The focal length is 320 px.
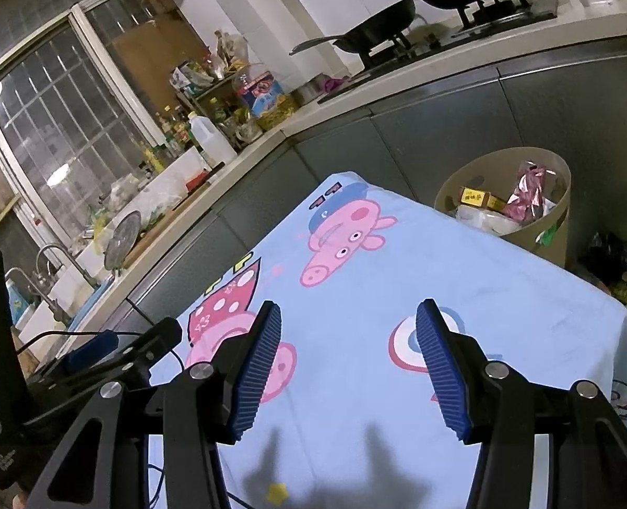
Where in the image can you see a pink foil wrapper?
(527,195)

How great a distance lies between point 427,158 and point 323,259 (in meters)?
0.481

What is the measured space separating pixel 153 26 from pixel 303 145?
49.40 inches

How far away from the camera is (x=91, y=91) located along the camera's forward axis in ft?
4.187

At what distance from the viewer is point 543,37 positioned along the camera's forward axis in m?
0.354

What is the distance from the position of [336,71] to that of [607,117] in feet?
3.881

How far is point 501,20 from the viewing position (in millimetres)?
499

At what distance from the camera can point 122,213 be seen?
1.245 metres

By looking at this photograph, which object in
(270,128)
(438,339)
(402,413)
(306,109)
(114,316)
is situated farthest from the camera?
(270,128)

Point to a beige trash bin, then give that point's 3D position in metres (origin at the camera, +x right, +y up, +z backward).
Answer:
[555,232], at (0.305, 0.023, -0.323)

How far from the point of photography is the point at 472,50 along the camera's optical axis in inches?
18.67

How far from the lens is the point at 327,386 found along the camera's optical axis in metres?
0.313

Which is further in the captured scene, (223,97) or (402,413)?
(223,97)

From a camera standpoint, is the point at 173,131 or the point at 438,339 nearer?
the point at 438,339

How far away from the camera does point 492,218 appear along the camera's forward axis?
1.164 ft

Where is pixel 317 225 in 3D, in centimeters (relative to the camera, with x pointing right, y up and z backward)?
(0.7, 5.2, -57.3)

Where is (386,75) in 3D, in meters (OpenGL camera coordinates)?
(0.175, 0.446, -0.698)

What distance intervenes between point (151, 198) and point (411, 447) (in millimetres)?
1388

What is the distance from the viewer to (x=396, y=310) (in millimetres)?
331

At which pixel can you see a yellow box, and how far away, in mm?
(480, 198), 414 mm
